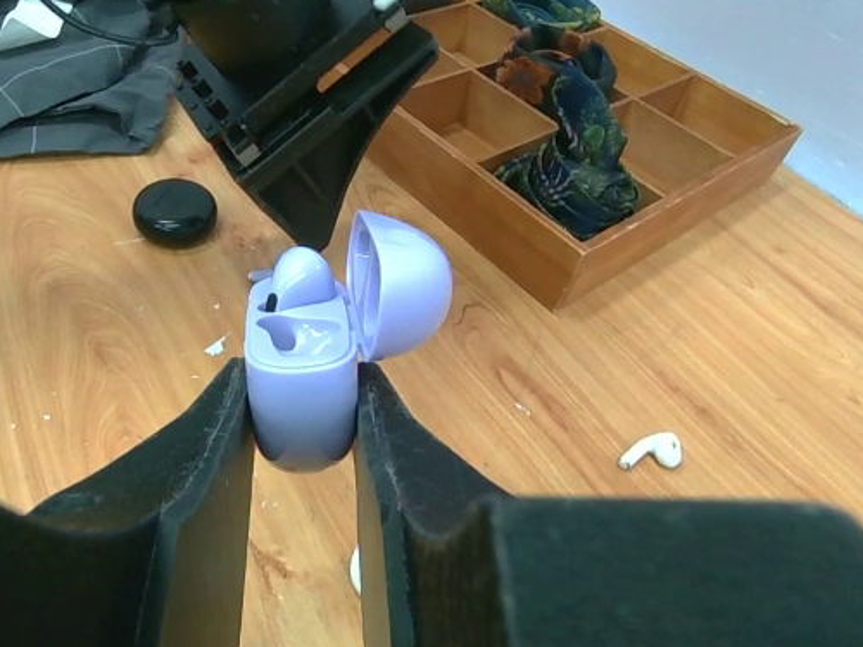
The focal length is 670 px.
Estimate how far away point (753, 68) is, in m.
0.56
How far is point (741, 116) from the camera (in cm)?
50.5
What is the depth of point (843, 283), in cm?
44.2
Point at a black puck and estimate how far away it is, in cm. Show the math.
Position in the image: (175, 209)
Opposite edges: (133, 213), (216, 213)
Apparent size = 216 - 133 = 83 px
Actual size ≈ 4.7 cm
Depth = focal length · actual size / apparent size = 670 · 4.7 / 83 = 37.9 cm
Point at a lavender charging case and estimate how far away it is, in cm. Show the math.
Position in the image: (304, 351)
Opposite edges: (255, 427), (404, 224)
Apparent size = √((404 - 255)² + (427 - 224)²) = 252 px
Actual size ≈ 4.6 cm
Depth = focal length · actual size / apparent size = 670 · 4.6 / 252 = 12.2 cm
